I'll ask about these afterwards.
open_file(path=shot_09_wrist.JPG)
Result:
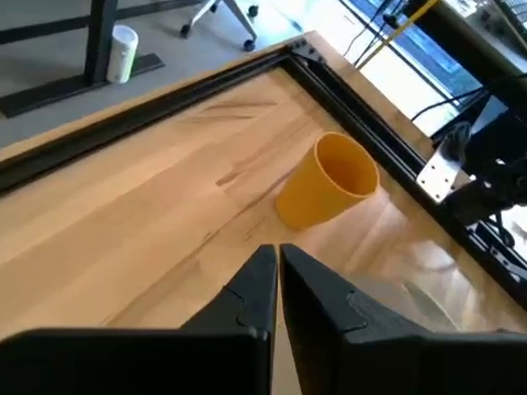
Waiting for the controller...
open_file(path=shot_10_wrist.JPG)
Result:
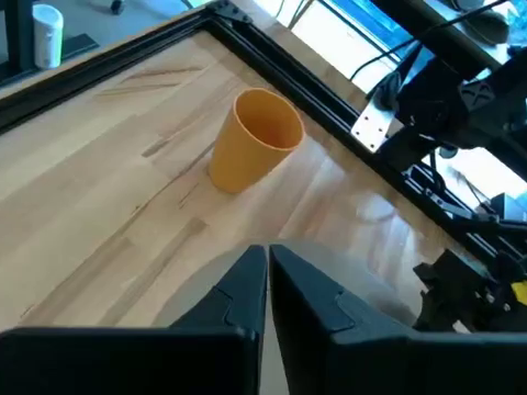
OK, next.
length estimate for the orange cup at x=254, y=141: 11.8 cm.
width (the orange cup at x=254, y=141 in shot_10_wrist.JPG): 6.9 cm.
